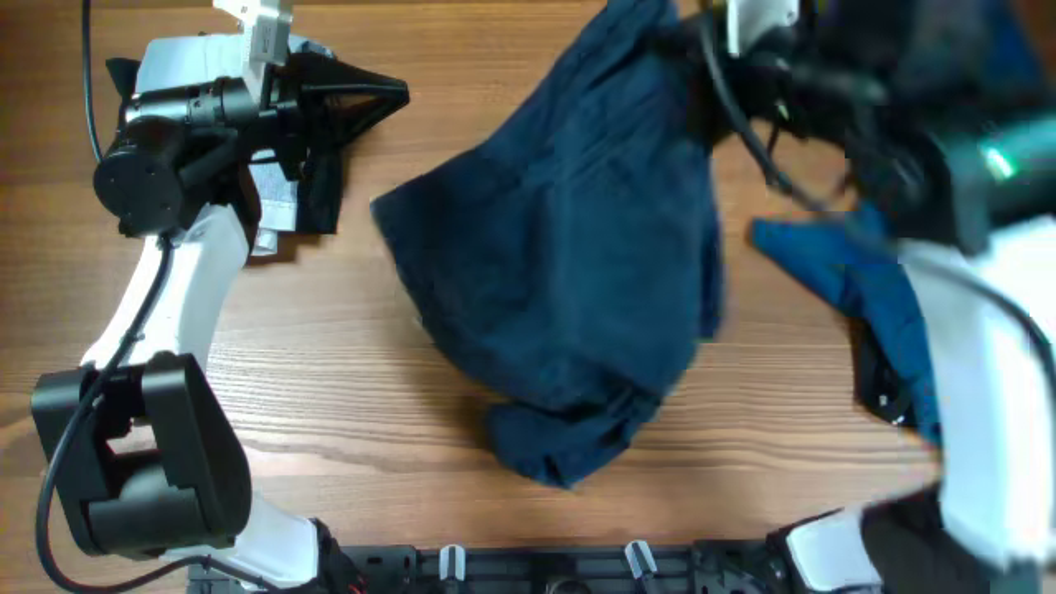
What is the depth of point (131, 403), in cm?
46.8
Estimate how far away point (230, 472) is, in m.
0.472
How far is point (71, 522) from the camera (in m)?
0.447
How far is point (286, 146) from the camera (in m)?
0.565
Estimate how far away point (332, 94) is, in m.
0.562
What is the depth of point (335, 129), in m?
0.591
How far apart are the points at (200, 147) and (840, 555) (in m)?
0.580
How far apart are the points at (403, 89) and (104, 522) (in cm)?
36.0
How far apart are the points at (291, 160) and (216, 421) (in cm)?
21.1
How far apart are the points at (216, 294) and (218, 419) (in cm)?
11.9
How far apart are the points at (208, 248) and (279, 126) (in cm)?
10.3
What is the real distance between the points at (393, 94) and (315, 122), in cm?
6.3
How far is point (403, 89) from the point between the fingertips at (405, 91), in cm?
0.5
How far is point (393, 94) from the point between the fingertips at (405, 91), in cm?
1.0
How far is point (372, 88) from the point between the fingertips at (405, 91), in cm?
2.8
